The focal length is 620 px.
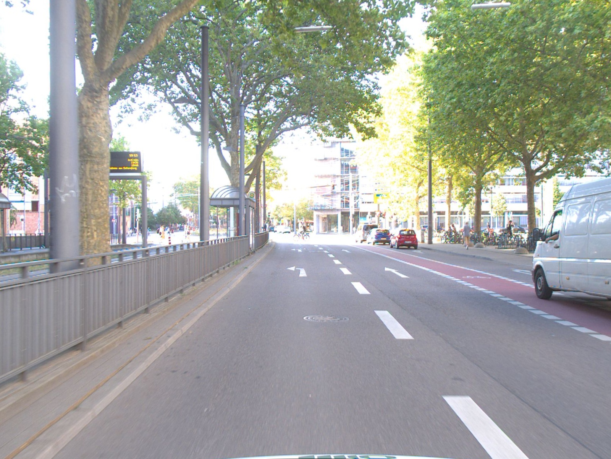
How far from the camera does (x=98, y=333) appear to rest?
22.9ft

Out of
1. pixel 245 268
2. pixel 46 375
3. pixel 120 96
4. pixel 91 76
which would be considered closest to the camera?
pixel 46 375

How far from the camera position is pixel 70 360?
6.21 m

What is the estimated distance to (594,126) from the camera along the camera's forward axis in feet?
70.9

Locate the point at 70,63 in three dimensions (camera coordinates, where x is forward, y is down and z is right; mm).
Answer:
(6802, -1736, -2581)

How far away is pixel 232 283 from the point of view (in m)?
16.2

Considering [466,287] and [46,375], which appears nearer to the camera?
[46,375]

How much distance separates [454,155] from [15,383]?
41.0 metres

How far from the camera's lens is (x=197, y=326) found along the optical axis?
31.0 ft

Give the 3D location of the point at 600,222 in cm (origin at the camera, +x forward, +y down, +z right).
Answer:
(1150, -13, 554)

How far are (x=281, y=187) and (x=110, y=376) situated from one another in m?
51.4

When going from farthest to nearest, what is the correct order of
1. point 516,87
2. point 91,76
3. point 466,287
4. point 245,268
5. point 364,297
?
point 516,87
point 245,268
point 466,287
point 364,297
point 91,76

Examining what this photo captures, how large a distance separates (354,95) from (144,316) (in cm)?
3163

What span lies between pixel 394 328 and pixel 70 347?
16.4 ft

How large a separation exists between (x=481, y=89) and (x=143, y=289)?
74.7 ft

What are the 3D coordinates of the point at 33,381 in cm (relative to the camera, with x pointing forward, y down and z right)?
(531, 124, -233)

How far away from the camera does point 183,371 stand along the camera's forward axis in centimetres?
661

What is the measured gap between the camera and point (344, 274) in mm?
20127

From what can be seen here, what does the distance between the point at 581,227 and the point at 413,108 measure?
1742 inches

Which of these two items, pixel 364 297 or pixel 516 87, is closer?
pixel 364 297

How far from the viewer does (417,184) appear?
233ft

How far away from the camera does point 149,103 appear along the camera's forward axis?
41459mm

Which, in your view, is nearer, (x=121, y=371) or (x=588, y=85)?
(x=121, y=371)
